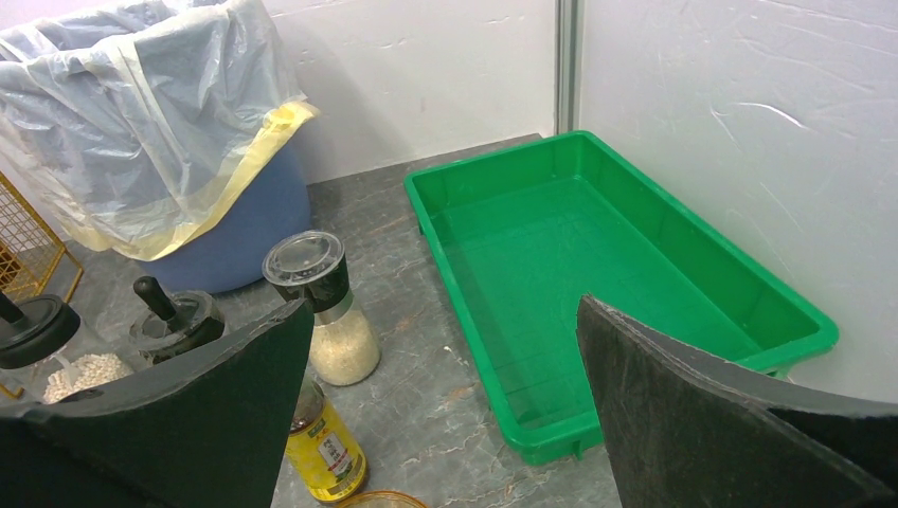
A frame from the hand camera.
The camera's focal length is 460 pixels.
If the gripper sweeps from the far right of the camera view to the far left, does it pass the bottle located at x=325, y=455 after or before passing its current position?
after
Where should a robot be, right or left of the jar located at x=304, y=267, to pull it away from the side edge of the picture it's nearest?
right
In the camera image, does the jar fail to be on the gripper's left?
no
